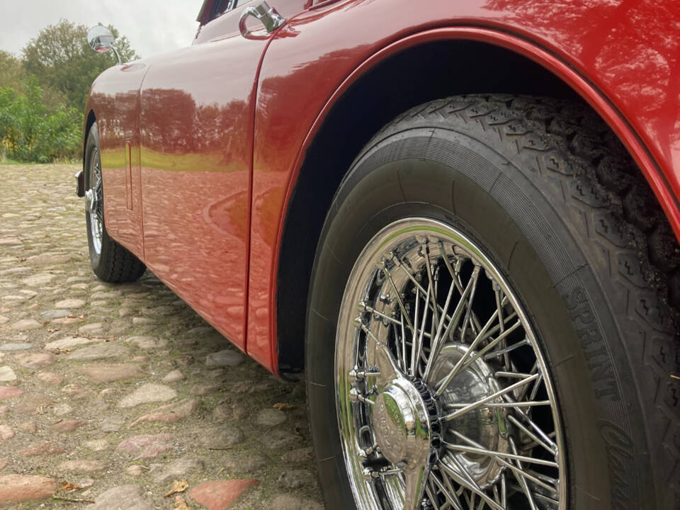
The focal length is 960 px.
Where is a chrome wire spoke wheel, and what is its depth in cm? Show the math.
Location: (95, 200)
Endpoints: (95, 148), (98, 254)
Span in pixels = sqrt((98 - 95)^2 + (254 - 148)^2) = 106 px
Physical span: about 38.6 cm
Depth = focal length * physical span / span in pixels = 960 * 38.6 / 106 = 349.6 cm
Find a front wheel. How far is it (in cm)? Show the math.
Location: (97, 233)
Endpoints: (90, 128), (117, 281)
Span in pixels = sqrt((117 - 90)^2 + (281 - 128)^2) = 155 px
Physical span: about 56.0 cm
Depth = focal length * physical span / span in pixels = 960 * 56.0 / 155 = 346.8 cm
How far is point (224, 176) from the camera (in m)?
2.234
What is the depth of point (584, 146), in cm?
172.5
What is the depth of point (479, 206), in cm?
177.5
